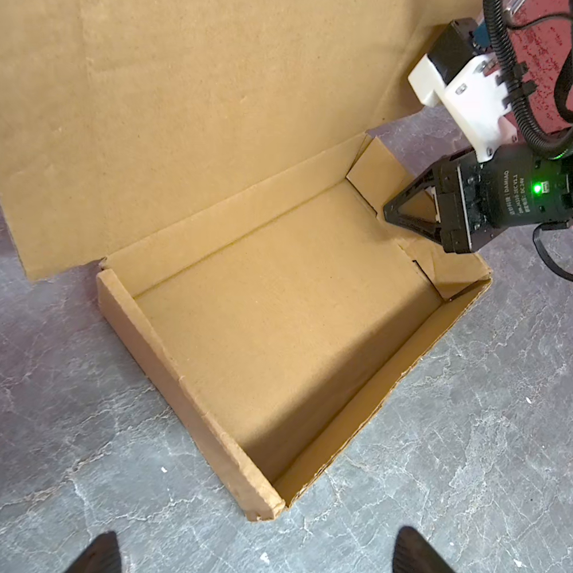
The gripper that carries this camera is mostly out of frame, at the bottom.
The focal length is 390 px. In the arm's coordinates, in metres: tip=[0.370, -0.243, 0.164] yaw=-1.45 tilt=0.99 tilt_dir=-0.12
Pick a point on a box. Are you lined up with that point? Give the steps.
Box: pixel (171, 116)
Going straight down, the gripper lands at: (169, 545)
Gap right in the image ~ -0.033 m
Gap up in the image ~ 0.159 m
Image right, in the arm's axes = (cos(yaw), sin(yaw)) = (cos(-1.45), sin(-1.45)) = (0.121, -0.993)
Image up, in the arm's axes = (-sin(yaw), cos(yaw)) = (0.993, 0.121)
Move = gap right * image right + gap up * image up = -0.033 * (0.121, -0.993) + 0.159 * (0.993, 0.121) = (0.154, 0.052) m
Goal = tip + move = (0.370, -0.243) + (0.154, 0.052) = (0.524, -0.191) m
Length of the move = sqrt(0.154**2 + 0.052**2) = 0.163 m
Lined up (within 0.02 m)? 0.163 >= 0.02, so no
